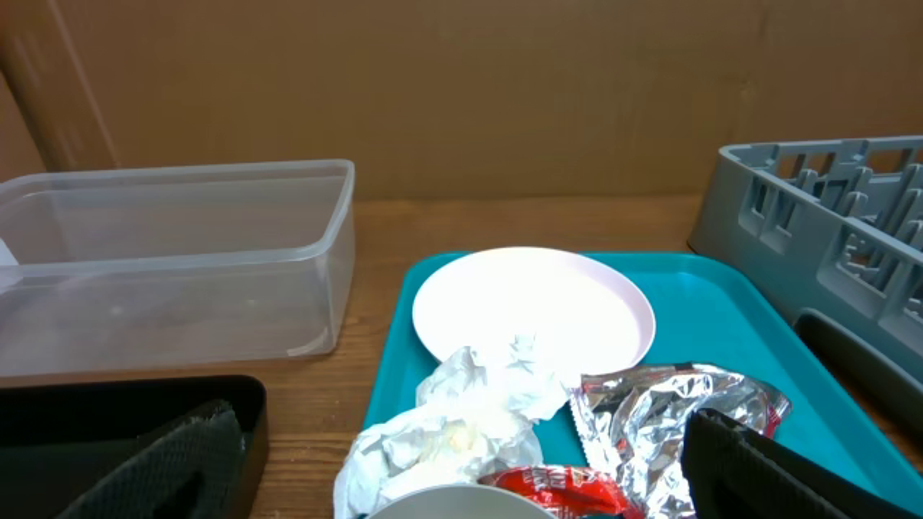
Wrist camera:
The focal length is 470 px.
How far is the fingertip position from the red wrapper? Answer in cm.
17.3 centimetres
